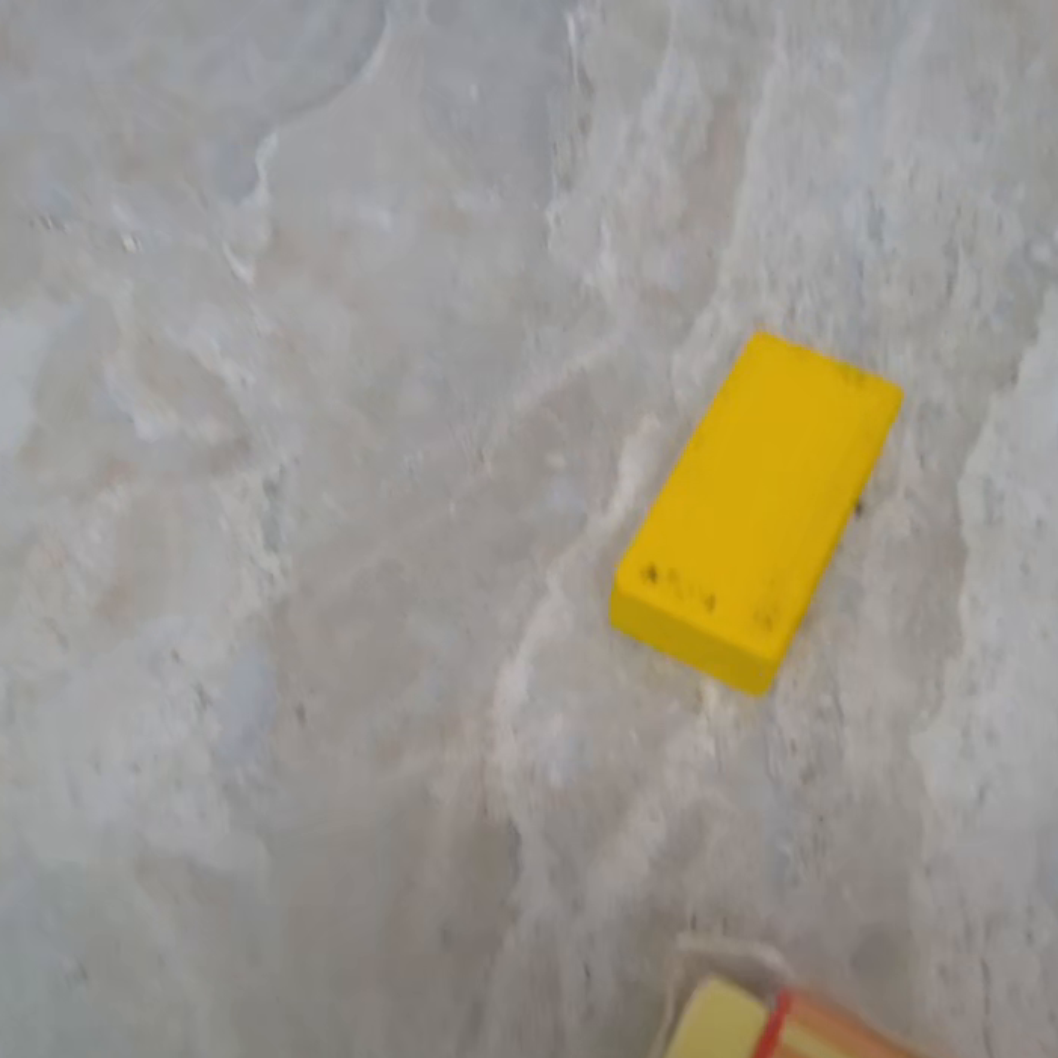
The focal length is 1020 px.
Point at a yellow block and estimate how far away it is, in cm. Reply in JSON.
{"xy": [753, 506], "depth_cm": 17.7}
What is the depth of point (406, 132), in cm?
24.6
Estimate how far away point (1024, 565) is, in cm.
18.9
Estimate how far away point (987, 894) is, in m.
0.16
